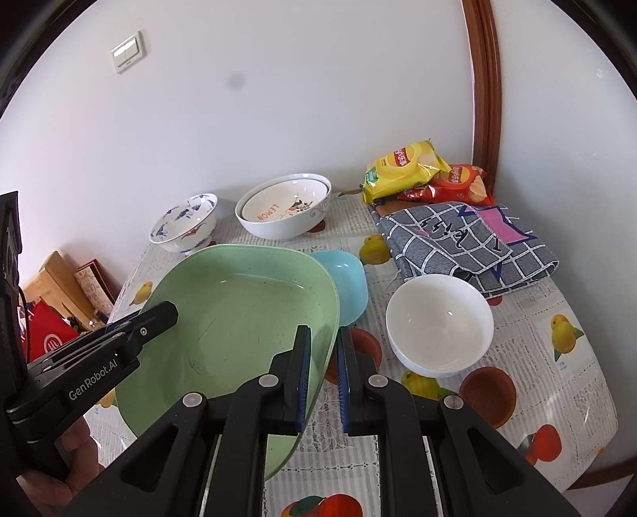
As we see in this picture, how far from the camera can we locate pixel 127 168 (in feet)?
1.583

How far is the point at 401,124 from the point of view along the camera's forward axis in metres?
0.500

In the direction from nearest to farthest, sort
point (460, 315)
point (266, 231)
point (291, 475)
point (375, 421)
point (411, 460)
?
point (411, 460) < point (375, 421) < point (291, 475) < point (460, 315) < point (266, 231)

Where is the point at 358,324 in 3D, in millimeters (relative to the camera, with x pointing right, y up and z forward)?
(51, -85, 308)

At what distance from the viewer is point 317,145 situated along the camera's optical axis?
524mm

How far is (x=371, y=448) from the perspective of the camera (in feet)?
0.626

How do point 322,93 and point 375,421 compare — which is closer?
point 375,421

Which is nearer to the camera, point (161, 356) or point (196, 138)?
point (161, 356)

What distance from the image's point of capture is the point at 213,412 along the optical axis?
0.199 feet

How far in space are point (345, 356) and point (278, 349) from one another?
0.180 ft

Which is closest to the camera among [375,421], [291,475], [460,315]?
[375,421]

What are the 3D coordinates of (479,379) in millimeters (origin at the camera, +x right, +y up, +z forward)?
(168, -124, 195)

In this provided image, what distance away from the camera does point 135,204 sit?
1.803 ft

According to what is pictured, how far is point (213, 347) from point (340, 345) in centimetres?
8.5

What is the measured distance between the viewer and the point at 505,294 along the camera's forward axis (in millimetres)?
283

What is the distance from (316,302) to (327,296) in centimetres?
1.0

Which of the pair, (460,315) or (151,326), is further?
(460,315)

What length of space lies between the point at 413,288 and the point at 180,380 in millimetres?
250

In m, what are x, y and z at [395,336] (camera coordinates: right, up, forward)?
(0.076, -0.077, 0.229)

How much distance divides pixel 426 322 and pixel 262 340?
0.699 ft

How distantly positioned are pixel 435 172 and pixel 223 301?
0.413 metres

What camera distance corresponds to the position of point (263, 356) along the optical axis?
0.426 ft

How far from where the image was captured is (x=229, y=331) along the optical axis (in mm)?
142
